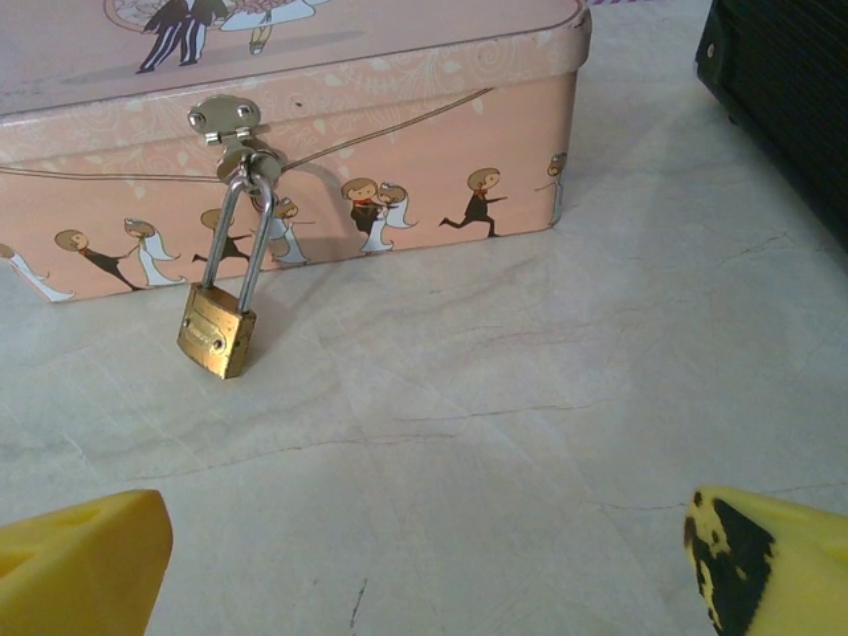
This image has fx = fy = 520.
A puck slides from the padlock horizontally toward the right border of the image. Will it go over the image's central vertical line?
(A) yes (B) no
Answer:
(A)
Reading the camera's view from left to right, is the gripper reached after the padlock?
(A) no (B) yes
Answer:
(B)
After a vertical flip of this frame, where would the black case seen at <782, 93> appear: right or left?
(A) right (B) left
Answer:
(A)
